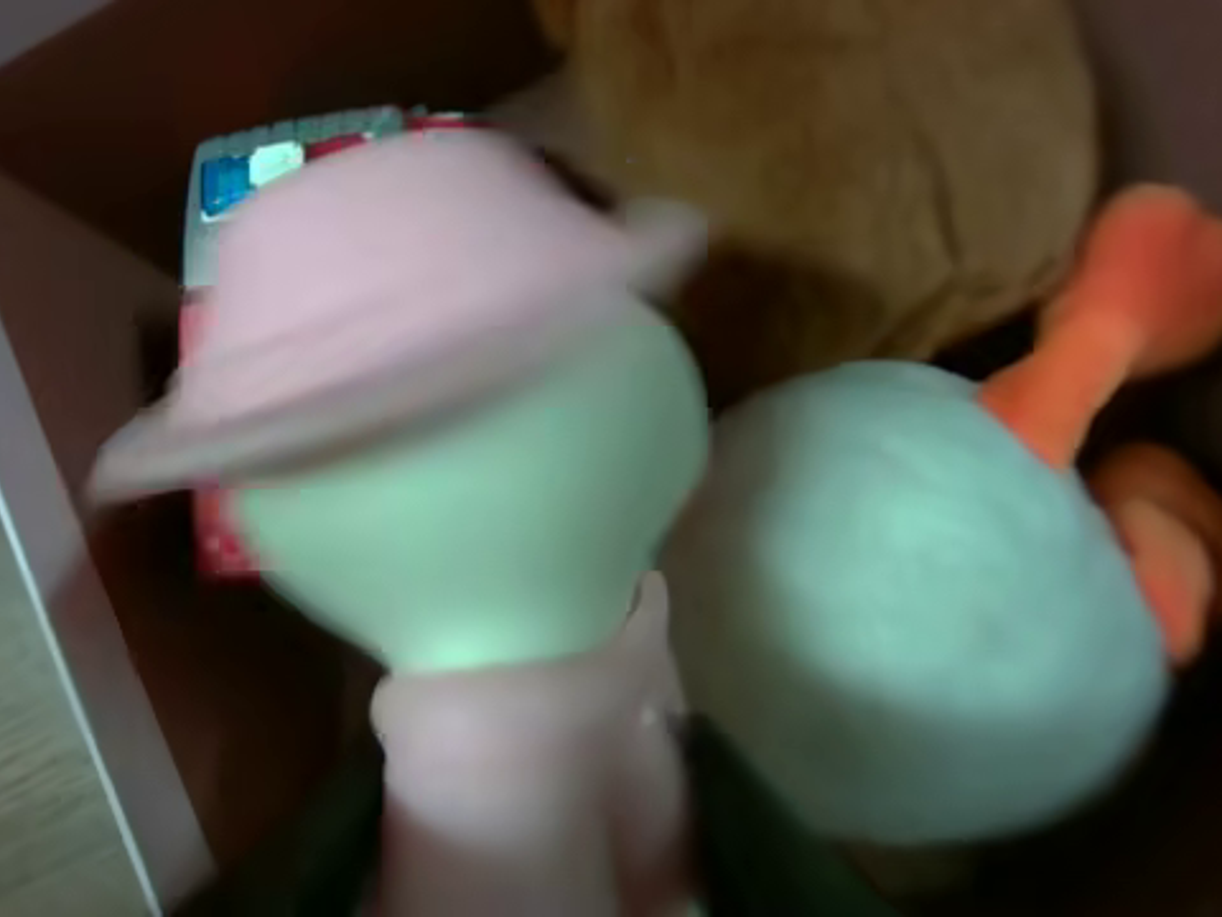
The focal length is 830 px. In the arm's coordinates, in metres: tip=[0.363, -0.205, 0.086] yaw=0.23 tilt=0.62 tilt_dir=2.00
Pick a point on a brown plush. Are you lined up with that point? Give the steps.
Brown plush: at (826, 154)
Where the gripper would land, going straight down: (540, 753)
Error right in the picture ≈ 0.037 m
Error up in the picture ≈ 0.081 m
Picture right, in the arm's axes = (cos(yaw), sin(yaw)) = (cos(0.23), sin(0.23)) = (0.974, 0.228)
Picture up, in the arm's axes = (-sin(yaw), cos(yaw)) = (-0.228, 0.974)
Move = error right · picture right + error up · picture up = 0.037 · (0.974, 0.228) + 0.081 · (-0.228, 0.974) = (0.018, 0.087) m
Goal = tip + move = (0.363, -0.205) + (0.018, 0.087) = (0.381, -0.118) m
Distance to move = √(0.018² + 0.087²) = 0.089 m
Lined up (within 0.02 m)? 0.089 ≥ 0.02, so no
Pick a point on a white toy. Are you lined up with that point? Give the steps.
White toy: at (902, 599)
Where the gripper would land, going straight down: (540, 753)
Error right in the picture ≈ 0.044 m
Error up in the picture ≈ 0.017 m
Picture right, in the arm's axes = (cos(yaw), sin(yaw)) = (cos(0.23), sin(0.23)) = (0.974, 0.228)
Picture up, in the arm's axes = (-sin(yaw), cos(yaw)) = (-0.228, 0.974)
Move = error right · picture right + error up · picture up = 0.044 · (0.974, 0.228) + 0.017 · (-0.228, 0.974) = (0.039, 0.027) m
Goal = tip + move = (0.363, -0.205) + (0.039, 0.027) = (0.402, -0.178) m
Distance to move = √(0.039² + 0.027²) = 0.047 m
Lined up (within 0.02 m)? 0.047 ≥ 0.02, so no
